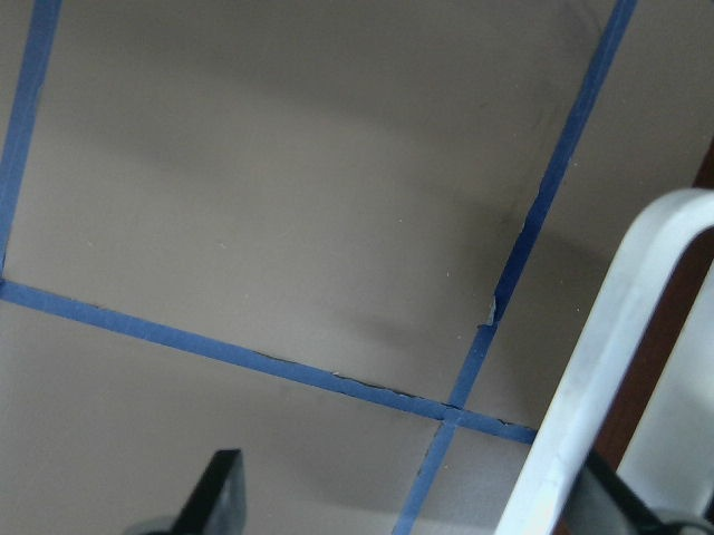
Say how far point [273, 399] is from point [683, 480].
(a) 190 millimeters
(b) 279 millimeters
(a) 190 millimeters

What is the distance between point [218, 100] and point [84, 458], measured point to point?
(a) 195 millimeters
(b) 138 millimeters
(a) 195 millimeters

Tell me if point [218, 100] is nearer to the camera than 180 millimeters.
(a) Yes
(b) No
(b) No

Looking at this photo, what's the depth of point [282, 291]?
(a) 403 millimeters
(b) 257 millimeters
(b) 257 millimeters

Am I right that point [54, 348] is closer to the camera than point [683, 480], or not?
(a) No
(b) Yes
(a) No

